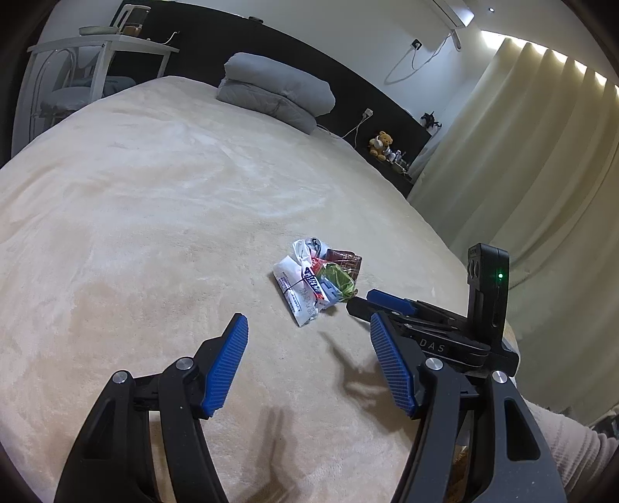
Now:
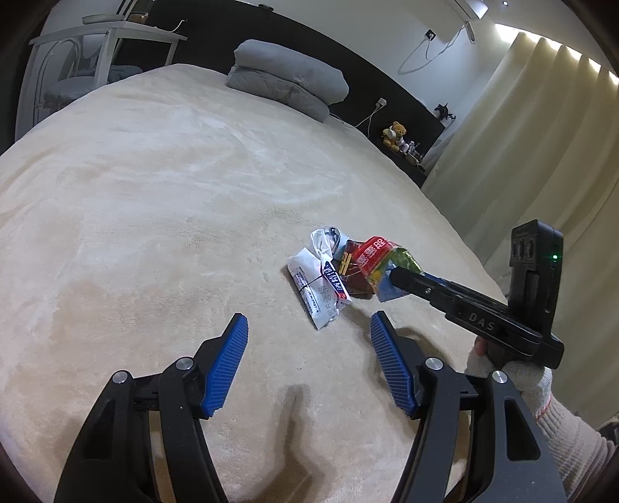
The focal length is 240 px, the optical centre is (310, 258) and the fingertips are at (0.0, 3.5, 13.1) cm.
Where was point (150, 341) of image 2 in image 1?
[155, 333]
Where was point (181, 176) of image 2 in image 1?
[176, 192]
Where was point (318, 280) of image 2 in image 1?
[299, 283]
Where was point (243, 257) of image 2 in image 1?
[233, 264]
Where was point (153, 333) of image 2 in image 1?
[158, 327]
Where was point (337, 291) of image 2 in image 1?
[315, 292]
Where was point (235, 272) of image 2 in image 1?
[225, 277]
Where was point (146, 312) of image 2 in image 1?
[152, 309]
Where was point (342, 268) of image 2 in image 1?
[321, 273]
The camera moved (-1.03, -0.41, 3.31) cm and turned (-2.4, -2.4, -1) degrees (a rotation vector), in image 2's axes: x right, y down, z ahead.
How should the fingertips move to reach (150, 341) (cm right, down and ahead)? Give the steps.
Match in image 1: (155, 333)
Lens distortion: too large to triangulate
Estimated depth ≈ 11.9 cm
Right of the camera ≈ -10.1 cm
Down from the camera ≈ 5.2 cm
From the fingertips = (right, down, depth) − fingertips = (-10.1, 5.2, 11.9) − (0.0, 3.5, 13.1) = (-10.1, 1.7, -1.2) cm
Between the fingers? no
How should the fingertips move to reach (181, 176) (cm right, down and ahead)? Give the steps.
Match in image 1: (176, 192)
Lens distortion: too large to triangulate
Estimated depth ≈ 25.2 cm
Right of the camera ≈ -15.9 cm
Down from the camera ≈ -10.1 cm
From the fingertips = (right, down, depth) − fingertips = (-15.9, -10.1, 25.2) − (0.0, 3.5, 13.1) = (-15.9, -13.6, 12.1) cm
Between the fingers? no
